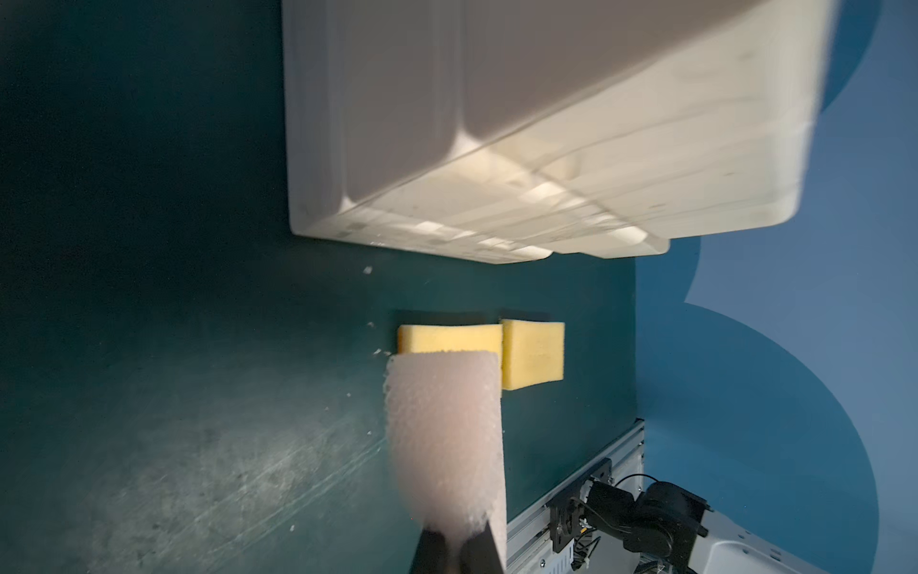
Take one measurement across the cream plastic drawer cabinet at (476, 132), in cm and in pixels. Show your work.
True size ≈ 22.8 cm
Edge pixels: (286, 132), (811, 132)
Apparent size = 811 − 286 = 525 px
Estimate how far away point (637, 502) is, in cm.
42.3
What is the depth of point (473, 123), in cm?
8.9
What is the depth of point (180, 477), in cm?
16.5
